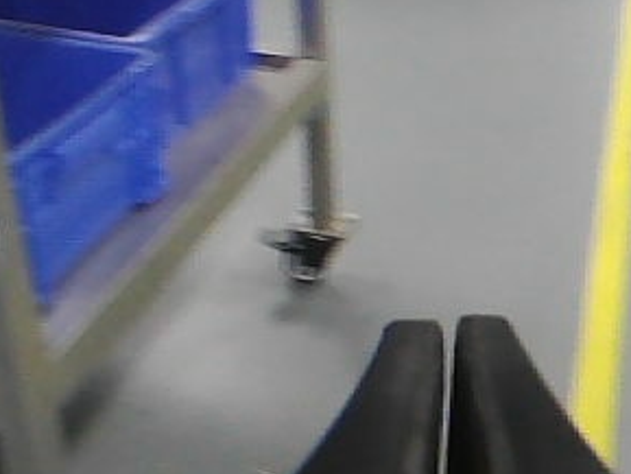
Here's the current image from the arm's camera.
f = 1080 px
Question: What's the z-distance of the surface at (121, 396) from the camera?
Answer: 155 cm

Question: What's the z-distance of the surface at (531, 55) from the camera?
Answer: 249 cm

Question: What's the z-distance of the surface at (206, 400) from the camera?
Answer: 154 cm

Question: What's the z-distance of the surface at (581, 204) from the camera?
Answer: 193 cm

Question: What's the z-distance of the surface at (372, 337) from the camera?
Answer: 163 cm

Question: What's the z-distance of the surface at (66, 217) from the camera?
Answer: 107 cm

